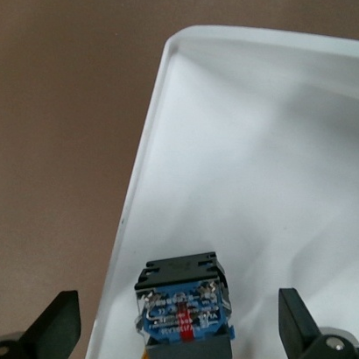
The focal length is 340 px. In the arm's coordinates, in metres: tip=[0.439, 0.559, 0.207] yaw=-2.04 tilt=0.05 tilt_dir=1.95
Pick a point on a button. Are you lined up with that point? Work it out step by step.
Button: pixel (182, 311)
Going straight down, the gripper lands at: (179, 295)
Gap right in the image: about 0.004 m
Gap up in the image: about 0.007 m (measured in the arm's xy plane; from this camera angle, the point appears below the landing spot)
Image right, in the arm's axes = (cos(yaw), sin(yaw)) = (cos(-2.04), sin(-2.04)) = (-0.452, -0.892)
Image up, in the arm's axes = (-sin(yaw), cos(yaw)) = (0.892, -0.452)
Move = gap right * image right + gap up * image up = 0.004 * (-0.452, -0.892) + 0.007 * (0.892, -0.452) = (0.004, -0.007) m
Goal = tip + move = (0.439, 0.559) + (0.004, -0.007) = (0.443, 0.552) m
Distance to move = sqrt(0.004^2 + (-0.007)^2) = 0.008 m
Lined up (within 0.02 m)? 0.008 < 0.02, so yes
